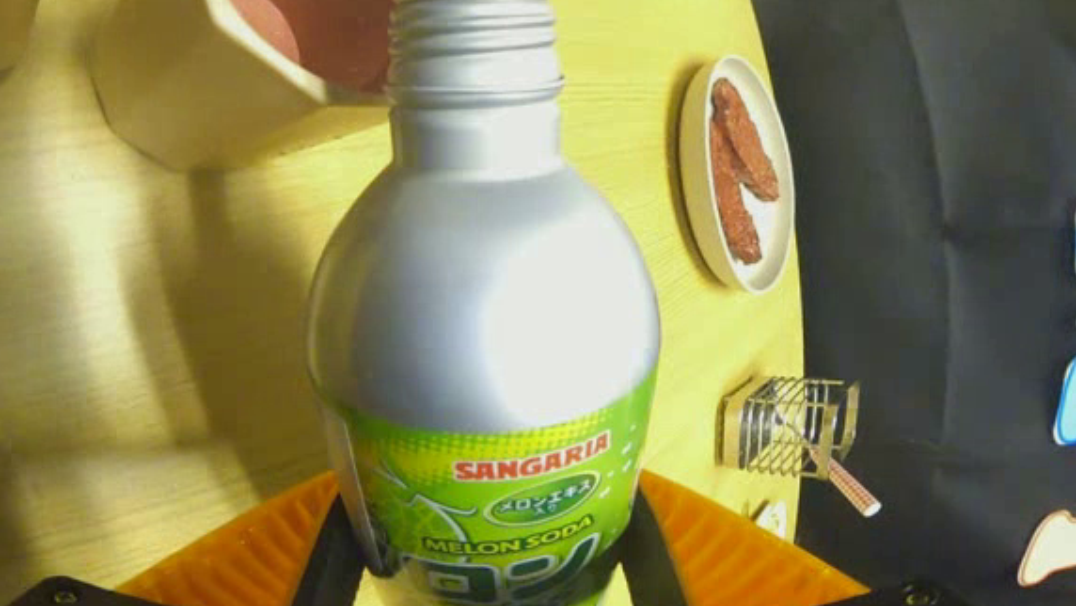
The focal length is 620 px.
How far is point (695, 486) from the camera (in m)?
0.418
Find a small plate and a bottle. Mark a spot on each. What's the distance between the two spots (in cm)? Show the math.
Small plate: at (774, 215), depth ≈ 51.9 cm
Bottle: at (482, 285), depth ≈ 8.4 cm
Offset across the image ≈ 25.9 cm
Depth offset = 51.9 - 8.4 = 43.5 cm
Distance = sqrt(offset across the image^2 + depth offset^2) = sqrt(25.9^2 + 43.5^2) = 50.6 cm
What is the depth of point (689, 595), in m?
0.084
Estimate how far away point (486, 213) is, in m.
0.087
